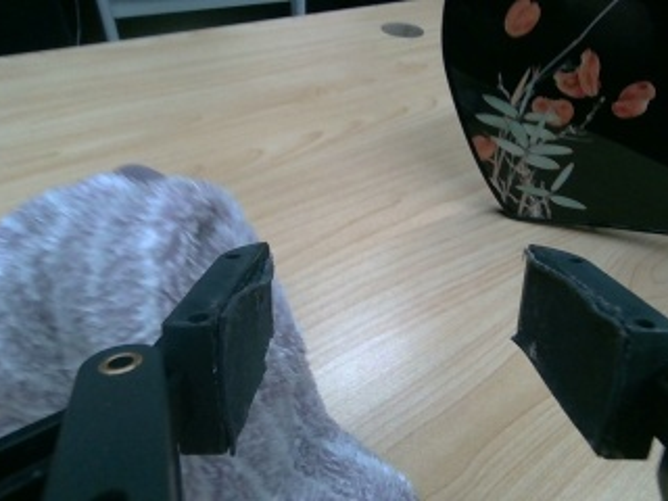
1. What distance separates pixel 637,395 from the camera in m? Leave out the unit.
0.065
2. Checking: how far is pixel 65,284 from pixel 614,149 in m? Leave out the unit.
0.250
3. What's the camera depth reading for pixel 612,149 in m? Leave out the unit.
0.230
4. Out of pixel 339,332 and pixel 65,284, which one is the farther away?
pixel 339,332
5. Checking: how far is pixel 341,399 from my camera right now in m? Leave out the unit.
0.185
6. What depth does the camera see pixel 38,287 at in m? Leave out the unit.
0.126
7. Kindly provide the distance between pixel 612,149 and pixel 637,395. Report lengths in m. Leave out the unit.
0.208
